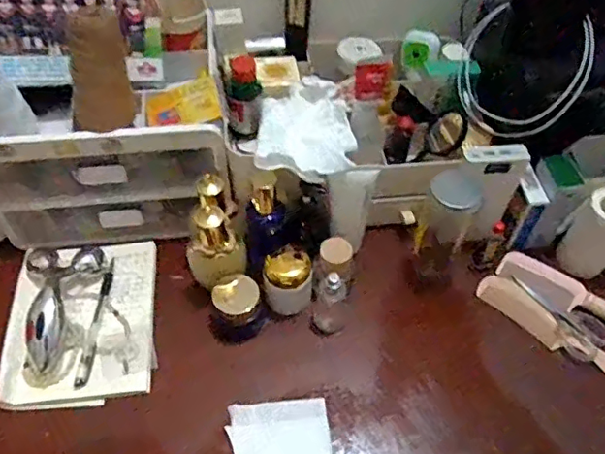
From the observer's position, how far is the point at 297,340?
645mm

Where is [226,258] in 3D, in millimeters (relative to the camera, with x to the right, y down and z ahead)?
(-90, 37, 653)

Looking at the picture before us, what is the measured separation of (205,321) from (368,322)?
19.2 cm

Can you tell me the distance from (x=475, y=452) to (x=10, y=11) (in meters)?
0.668

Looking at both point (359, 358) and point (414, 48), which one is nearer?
point (359, 358)

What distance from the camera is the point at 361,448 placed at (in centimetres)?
57.0

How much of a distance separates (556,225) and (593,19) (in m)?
0.246

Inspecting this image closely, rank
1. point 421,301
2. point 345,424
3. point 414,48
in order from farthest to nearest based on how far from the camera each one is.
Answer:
point 414,48
point 421,301
point 345,424

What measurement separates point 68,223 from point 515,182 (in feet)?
1.816

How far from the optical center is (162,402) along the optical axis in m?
0.606

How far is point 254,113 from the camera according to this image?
65.1 cm

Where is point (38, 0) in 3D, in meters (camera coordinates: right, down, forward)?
(-0.275, -0.236, 0.585)

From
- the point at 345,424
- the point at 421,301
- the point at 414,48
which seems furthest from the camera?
the point at 414,48

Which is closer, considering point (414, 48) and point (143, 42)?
point (143, 42)

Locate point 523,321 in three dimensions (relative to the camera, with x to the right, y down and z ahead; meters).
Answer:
(0.268, 0.115, 0.655)

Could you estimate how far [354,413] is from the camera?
59.2 cm

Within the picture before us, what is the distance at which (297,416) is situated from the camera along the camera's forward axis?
58.8 centimetres

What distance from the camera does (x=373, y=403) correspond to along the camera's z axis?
604 millimetres

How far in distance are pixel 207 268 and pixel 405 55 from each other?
1.296 feet

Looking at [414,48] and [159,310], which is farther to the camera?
[414,48]

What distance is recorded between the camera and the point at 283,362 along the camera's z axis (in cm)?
63.5

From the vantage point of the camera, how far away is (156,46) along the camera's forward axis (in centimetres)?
62.0

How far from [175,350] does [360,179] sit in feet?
0.933
